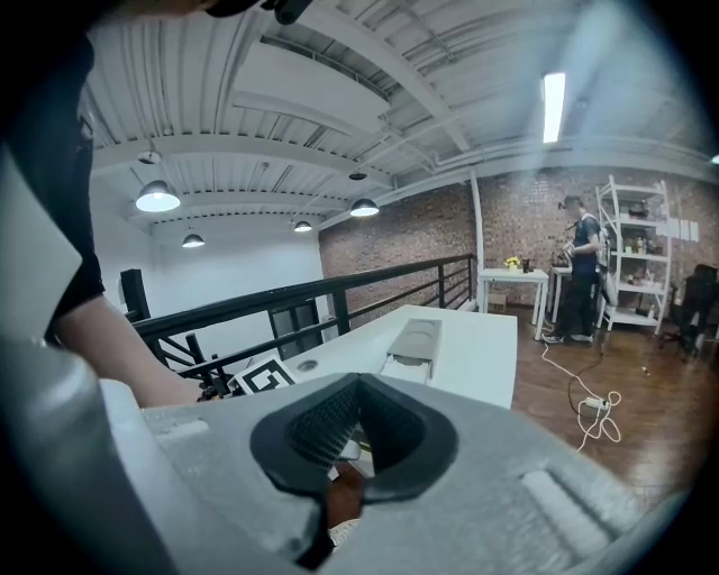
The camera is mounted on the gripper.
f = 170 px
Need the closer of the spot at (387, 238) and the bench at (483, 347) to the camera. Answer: the bench at (483, 347)
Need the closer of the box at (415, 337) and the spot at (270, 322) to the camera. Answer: the box at (415, 337)
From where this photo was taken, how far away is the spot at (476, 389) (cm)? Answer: roughly 29.5 cm
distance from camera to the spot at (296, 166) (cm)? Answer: roughly 242.2 cm
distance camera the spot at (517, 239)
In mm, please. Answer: roughly 2028 mm
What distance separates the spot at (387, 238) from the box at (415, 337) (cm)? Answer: roughly 364.2 cm
